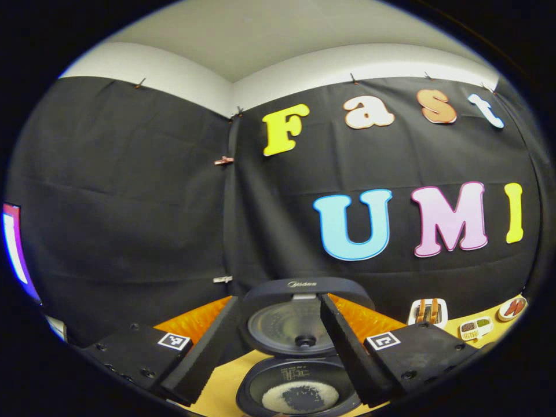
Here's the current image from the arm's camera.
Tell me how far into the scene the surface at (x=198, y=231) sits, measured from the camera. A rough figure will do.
Around 84 cm.
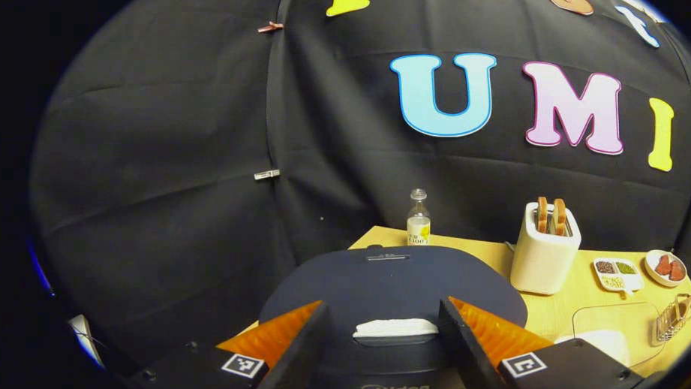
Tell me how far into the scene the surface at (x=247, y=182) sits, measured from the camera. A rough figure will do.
Around 84 cm.
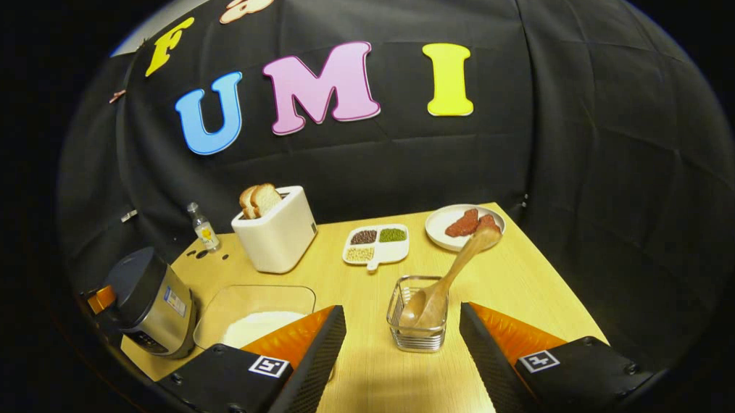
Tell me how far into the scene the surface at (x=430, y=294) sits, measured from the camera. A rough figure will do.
Around 27 cm.
